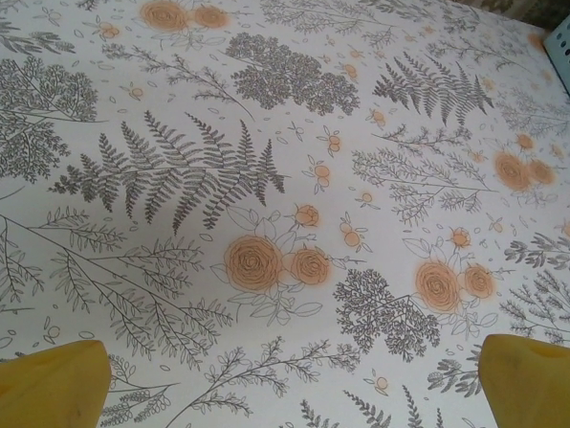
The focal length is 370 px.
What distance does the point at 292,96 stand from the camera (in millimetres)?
333

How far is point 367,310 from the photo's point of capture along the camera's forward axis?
0.263 meters

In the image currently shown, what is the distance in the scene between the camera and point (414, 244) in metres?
0.301

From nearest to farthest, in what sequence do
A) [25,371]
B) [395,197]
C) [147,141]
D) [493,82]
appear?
[25,371], [147,141], [395,197], [493,82]

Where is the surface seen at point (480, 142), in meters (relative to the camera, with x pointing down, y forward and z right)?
(-0.074, 0.382, 0.202)

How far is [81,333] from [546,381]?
21.6cm

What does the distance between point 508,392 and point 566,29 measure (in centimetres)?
57.7

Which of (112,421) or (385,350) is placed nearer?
(112,421)

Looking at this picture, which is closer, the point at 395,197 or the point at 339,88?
the point at 395,197

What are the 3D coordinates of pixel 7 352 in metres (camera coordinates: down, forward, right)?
(0.073, 0.193, -0.145)

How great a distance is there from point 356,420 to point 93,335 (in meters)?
0.165

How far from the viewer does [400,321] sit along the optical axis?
0.875ft

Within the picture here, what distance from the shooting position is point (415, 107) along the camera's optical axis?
0.376 meters

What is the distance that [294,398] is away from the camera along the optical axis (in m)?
0.223

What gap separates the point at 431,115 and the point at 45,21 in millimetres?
351

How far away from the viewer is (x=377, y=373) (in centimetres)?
24.5

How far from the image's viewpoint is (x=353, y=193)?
30.4 cm
